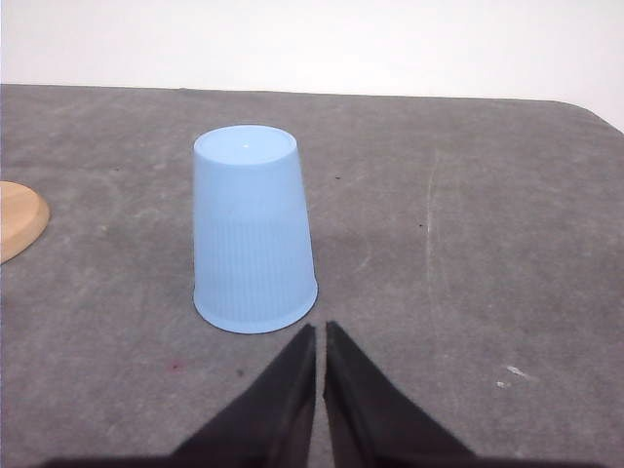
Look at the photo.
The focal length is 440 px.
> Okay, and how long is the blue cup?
About 4.9 inches
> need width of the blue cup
About 2.7 inches
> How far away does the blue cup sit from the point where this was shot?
About 9.9 inches
